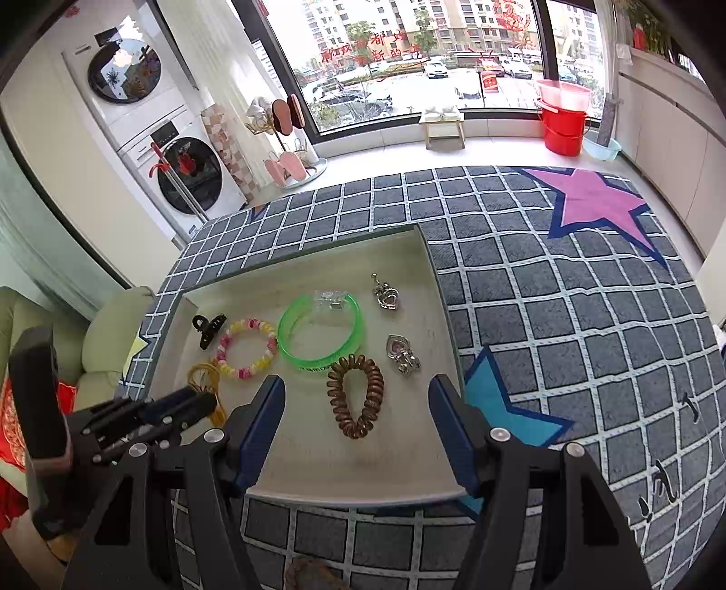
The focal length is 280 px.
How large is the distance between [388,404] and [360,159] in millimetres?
1831

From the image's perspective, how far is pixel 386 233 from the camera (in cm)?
24.0

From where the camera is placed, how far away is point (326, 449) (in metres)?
0.17

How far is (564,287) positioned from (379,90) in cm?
189.5

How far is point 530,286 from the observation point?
199 millimetres

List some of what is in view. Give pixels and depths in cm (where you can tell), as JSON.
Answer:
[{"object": "coil tie", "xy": [355, 395]}, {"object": "brown braided bracelet", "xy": [308, 573]}, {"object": "tray", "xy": [435, 290], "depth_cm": 20.1}]

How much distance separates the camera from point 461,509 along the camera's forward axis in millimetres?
128

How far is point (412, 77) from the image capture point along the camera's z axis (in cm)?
130.3

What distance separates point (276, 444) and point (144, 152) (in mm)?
1553

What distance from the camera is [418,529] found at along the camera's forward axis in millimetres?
128

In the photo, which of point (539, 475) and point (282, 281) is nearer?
point (539, 475)

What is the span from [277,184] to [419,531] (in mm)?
1947

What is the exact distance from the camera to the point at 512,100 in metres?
1.22

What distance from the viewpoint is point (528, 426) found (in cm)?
14.3

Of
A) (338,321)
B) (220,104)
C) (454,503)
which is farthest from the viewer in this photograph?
(220,104)

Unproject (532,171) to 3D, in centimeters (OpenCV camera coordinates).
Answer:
(23.4, -18.4, 28.2)

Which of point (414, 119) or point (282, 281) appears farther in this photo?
point (414, 119)

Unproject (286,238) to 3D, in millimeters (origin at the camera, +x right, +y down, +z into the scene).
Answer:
(-88, -92, 343)
